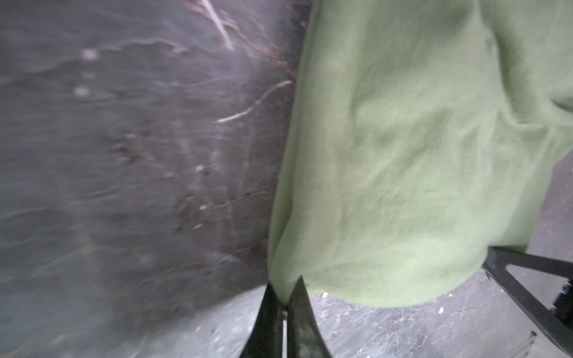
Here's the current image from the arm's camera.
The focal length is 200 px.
How much distance separates the camera from point (205, 251), in mm?
81 mm
What depth does the camera see point (196, 231) at, in mm?
78 mm
Point (49, 305) is how far from the camera, in mm?
64 mm
From this vantage point, how far off is point (322, 60), in mm?
73 mm
I want to know how far point (374, 34) is from the camera. (Unit: mm)
72 mm
Distance from camera to point (122, 131): does it exceed 31 mm?
Yes
